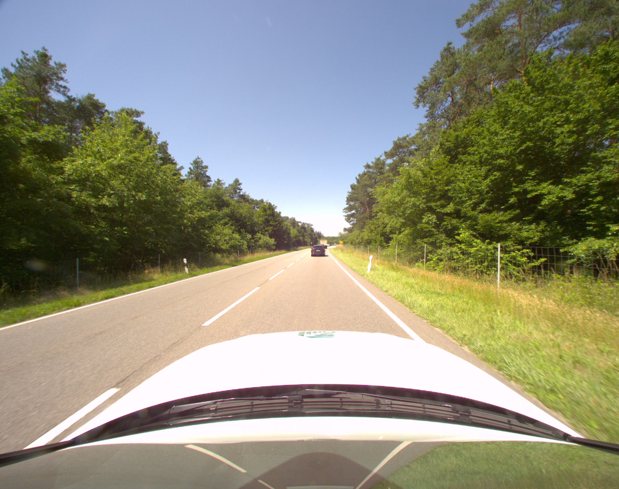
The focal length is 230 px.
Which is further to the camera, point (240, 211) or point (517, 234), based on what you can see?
point (240, 211)

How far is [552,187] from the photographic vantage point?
32.6 feet

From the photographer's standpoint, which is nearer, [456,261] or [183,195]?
[456,261]

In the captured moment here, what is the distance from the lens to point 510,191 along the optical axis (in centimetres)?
1085

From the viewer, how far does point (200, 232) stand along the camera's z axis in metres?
22.1

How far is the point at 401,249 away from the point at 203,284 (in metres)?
21.3

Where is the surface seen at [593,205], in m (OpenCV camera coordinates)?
(11.84, -1.55, 9.80)

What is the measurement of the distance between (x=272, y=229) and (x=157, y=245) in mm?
40471

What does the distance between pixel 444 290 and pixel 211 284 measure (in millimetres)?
8398

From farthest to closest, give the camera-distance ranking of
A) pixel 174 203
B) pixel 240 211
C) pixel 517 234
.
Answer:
pixel 240 211
pixel 174 203
pixel 517 234

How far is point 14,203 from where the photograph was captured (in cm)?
940

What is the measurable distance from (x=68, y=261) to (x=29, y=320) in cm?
1017

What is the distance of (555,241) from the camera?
10.4m

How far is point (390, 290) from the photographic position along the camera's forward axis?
710cm

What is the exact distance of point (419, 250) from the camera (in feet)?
48.1

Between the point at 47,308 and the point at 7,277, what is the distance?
31.3ft

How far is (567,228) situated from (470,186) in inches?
210

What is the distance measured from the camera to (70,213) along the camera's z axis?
464 inches

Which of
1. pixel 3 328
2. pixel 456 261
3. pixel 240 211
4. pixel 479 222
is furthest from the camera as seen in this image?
pixel 240 211

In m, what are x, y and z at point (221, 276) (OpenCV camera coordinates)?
(-4.66, 1.65, 11.75)

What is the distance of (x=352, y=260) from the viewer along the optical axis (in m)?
19.6

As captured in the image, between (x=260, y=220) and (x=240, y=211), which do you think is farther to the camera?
(x=260, y=220)

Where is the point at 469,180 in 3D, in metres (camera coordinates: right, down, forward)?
(7.92, -3.14, 11.79)
